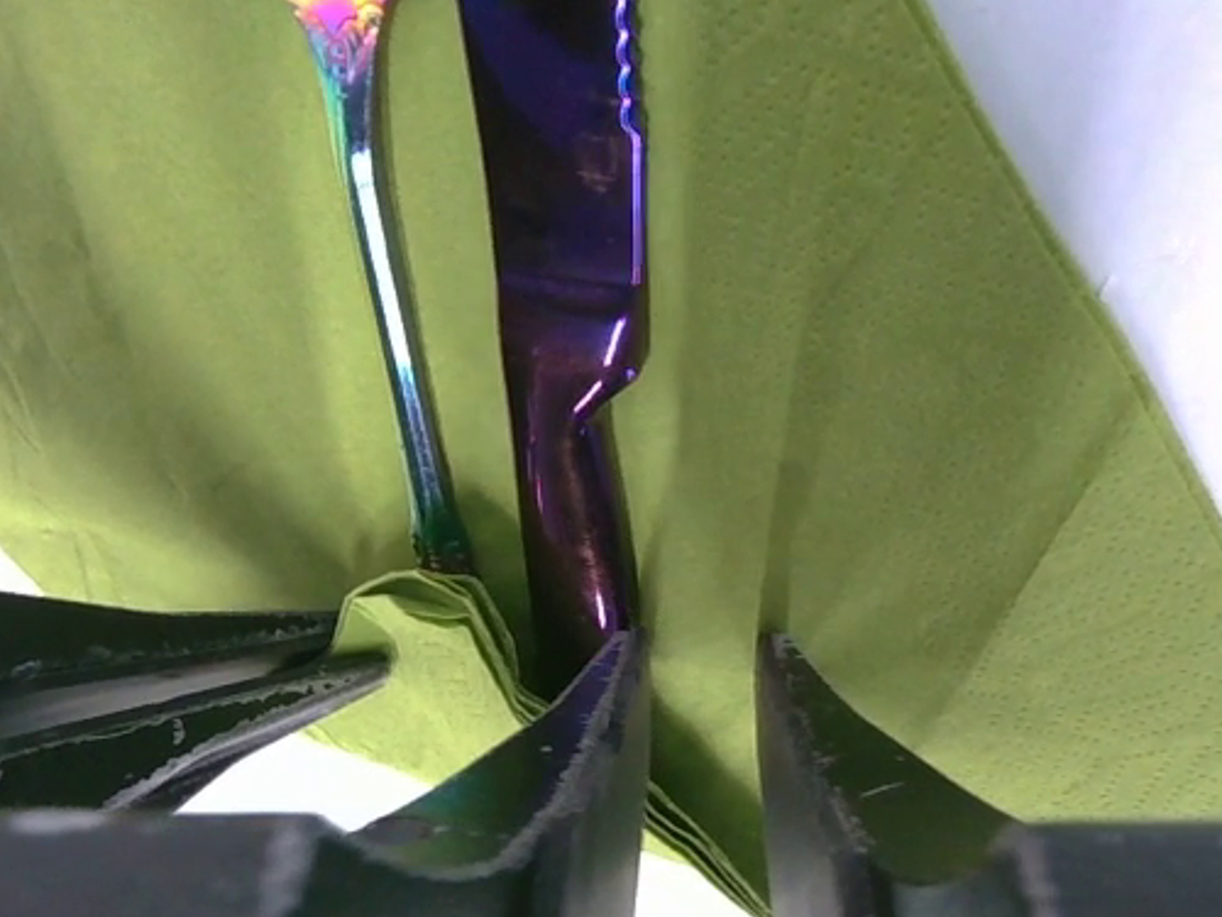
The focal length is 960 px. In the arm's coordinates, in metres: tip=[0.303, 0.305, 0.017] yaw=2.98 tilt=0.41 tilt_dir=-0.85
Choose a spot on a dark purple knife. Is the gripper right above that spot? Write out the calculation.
Dark purple knife: pixel (558, 245)
Where the gripper would land: (707, 643)
Offset right in the picture ~ -0.016 m
Offset up in the picture ~ 0.064 m
Picture right, in the arm's axes = (cos(yaw), sin(yaw)) = (cos(2.98), sin(2.98)) = (-0.987, 0.161)
Picture up, in the arm's axes = (-sin(yaw), cos(yaw)) = (-0.161, -0.987)
Move = offset right * picture right + offset up * picture up = -0.016 * (-0.987, 0.161) + 0.064 * (-0.161, -0.987) = (0.005, -0.066) m
Goal = tip + move = (0.303, 0.305) + (0.005, -0.066) = (0.308, 0.239) m
Length of the move = sqrt(0.005**2 + (-0.066)**2) = 0.066 m
Lined up (within 0.02 m)? 0.066 >= 0.02, so no
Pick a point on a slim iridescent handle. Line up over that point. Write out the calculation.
Slim iridescent handle: pixel (394, 319)
Where the gripper would land: (707, 643)
Offset right in the picture ~ -0.042 m
Offset up in the picture ~ 0.051 m
Picture right, in the arm's axes = (cos(yaw), sin(yaw)) = (cos(2.98), sin(2.98)) = (-0.987, 0.161)
Picture up, in the arm's axes = (-sin(yaw), cos(yaw)) = (-0.161, -0.987)
Move = offset right * picture right + offset up * picture up = -0.042 * (-0.987, 0.161) + 0.051 * (-0.161, -0.987) = (0.033, -0.057) m
Goal = tip + move = (0.303, 0.305) + (0.033, -0.057) = (0.336, 0.248) m
Length of the move = sqrt(0.033**2 + (-0.057)**2) = 0.066 m
Lined up before moving (within 0.02 m)? 0.066 >= 0.02, so no
